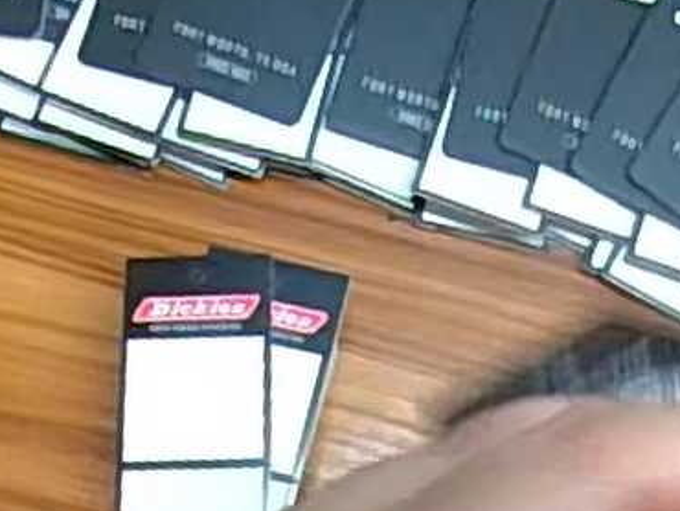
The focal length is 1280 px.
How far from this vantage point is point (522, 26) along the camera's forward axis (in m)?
0.357

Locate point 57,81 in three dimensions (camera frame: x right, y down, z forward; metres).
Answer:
(-0.078, -0.048, 0.359)

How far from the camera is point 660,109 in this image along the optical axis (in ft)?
1.136

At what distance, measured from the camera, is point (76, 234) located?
14.12 inches

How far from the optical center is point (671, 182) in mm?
340

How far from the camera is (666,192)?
34.0cm

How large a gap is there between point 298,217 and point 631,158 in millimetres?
92

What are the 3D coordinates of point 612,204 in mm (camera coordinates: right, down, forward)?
(73, -14, 342)

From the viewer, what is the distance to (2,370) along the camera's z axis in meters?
0.348

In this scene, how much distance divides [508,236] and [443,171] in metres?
0.026

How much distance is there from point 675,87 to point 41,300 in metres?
0.183

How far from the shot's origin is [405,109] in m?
0.350

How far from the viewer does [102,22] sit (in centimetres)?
36.2

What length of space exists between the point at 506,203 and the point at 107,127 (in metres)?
0.112

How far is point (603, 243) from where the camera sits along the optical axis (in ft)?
1.131

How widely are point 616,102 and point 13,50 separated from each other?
0.548 feet

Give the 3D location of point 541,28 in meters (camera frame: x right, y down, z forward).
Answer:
(0.056, -0.063, 0.357)
